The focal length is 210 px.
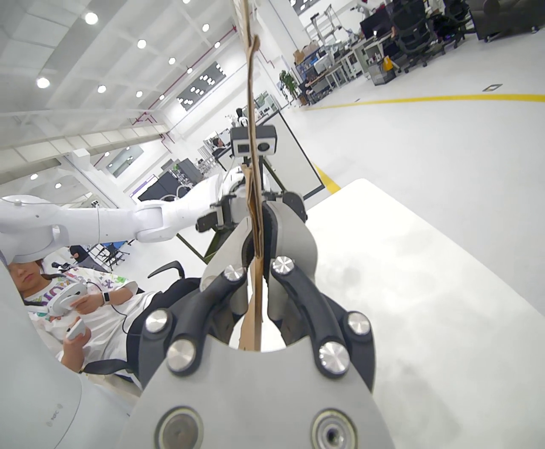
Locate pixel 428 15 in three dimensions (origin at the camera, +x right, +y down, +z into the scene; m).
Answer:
(2.188, -2.657, 2.356)

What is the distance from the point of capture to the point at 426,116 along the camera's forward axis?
5.782ft

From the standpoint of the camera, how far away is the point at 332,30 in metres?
4.248

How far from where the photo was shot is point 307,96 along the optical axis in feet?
15.928

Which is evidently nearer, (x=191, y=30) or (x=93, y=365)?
(x=93, y=365)

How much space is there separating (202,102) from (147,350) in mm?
6772

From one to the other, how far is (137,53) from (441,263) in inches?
250.07

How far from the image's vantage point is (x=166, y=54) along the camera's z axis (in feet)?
16.283

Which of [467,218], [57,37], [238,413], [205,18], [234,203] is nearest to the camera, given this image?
[238,413]

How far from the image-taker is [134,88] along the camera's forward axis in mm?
5193

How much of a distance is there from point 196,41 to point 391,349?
725.6 centimetres

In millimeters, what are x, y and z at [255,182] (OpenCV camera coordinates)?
(-5, -17, 109)

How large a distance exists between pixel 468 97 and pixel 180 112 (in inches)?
257.17

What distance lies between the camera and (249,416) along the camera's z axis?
4.7cm

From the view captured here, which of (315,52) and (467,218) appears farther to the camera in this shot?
(315,52)

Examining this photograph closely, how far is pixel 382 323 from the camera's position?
11.71 inches

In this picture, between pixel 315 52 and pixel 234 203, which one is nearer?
pixel 234 203

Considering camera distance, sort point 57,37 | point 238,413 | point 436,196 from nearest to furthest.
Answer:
point 238,413 < point 436,196 < point 57,37

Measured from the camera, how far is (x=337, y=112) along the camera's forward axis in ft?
11.259

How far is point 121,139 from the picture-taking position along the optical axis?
5.489m

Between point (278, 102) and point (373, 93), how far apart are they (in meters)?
3.021

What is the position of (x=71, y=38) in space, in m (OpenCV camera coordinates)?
(-3.361, -3.059, 3.109)

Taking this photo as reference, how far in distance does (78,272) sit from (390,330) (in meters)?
1.216
